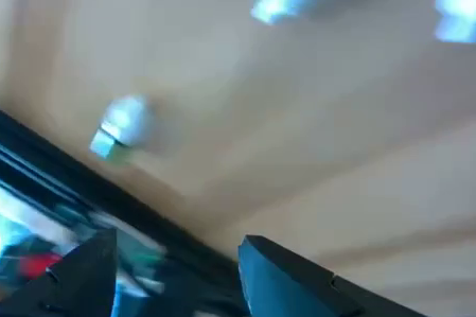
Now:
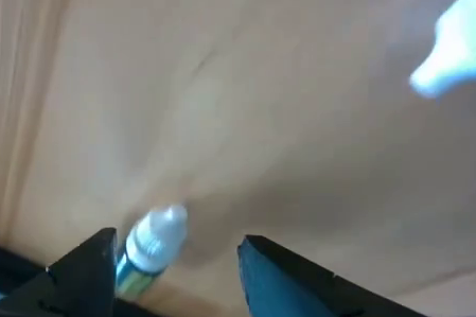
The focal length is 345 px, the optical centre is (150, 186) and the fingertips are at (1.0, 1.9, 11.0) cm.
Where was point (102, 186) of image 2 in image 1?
[99, 79]
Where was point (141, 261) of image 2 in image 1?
[118, 134]
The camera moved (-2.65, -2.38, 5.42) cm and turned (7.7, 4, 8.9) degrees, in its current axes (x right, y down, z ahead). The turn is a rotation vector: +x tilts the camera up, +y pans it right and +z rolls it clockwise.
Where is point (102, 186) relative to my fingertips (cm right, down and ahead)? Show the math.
In image 1: (99, 79)
Lens distortion: small
Without the rotation = (99, 79) rotated by (-7.7, -4, -8.9) degrees = (64, 138)
Parallax in y = 138 - 186 = -48 px
Pixels from centre = 138 - 186 = -48 px
Depth = (focal length · move down - pixels from centre · move ahead) / parallax = (345 · (-2.38) - (-48) · 5.42) / (-48) = (-821.1 - (-260.16)) / (-48) = -560.94 / (-48) = 11.7 cm
Right of the camera = (x - centre x) · depth / focal length = (102 - 150) · 11.7 / 345 = -1.6 cm
Down from the camera = (y - centre y) · depth / focal length = (186 - 186) · 11.7 / 345 = 0.0 cm
From the fingertips = (right, down, depth) - fingertips = (-1.6, 0.0, 11.7) - (1.0, 1.9, 11.0) = (-2.6, -1.9, 0.7) cm
If I closed now, would that point be between the fingertips? maybe
